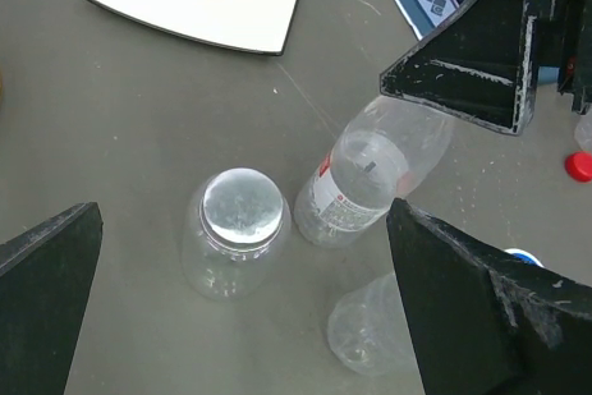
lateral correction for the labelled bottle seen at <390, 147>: right
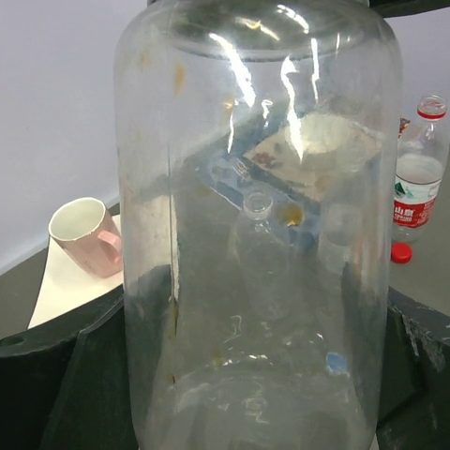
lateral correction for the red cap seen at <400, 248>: right
